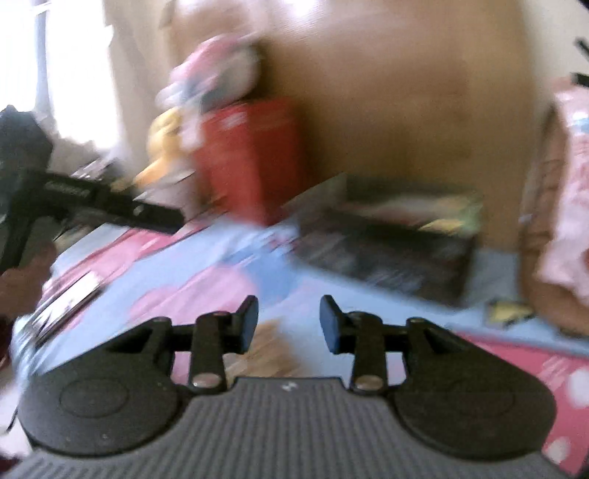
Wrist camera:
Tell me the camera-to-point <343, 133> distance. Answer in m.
0.409 m.
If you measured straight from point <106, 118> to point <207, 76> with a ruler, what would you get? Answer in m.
0.604 m.
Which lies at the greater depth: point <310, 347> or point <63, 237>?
Point <63, 237>.
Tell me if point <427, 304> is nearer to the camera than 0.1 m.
No.
